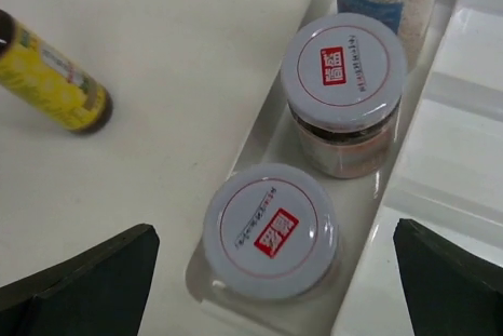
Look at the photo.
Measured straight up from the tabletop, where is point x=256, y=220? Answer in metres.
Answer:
0.097 meters
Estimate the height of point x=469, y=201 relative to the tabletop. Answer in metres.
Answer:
0.000 meters
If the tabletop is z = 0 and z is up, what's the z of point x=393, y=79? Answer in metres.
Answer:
0.096 meters
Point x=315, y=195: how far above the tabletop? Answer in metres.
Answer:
0.097 meters
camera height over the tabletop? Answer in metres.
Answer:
0.281 meters
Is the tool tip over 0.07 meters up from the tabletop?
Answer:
Yep
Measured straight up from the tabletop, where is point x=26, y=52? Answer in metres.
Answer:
0.090 meters
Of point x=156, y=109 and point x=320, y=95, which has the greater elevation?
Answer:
Point x=320, y=95
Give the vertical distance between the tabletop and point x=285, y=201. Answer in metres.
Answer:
0.097 meters
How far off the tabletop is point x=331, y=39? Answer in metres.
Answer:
0.097 meters
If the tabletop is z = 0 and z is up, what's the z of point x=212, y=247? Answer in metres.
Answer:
0.096 meters
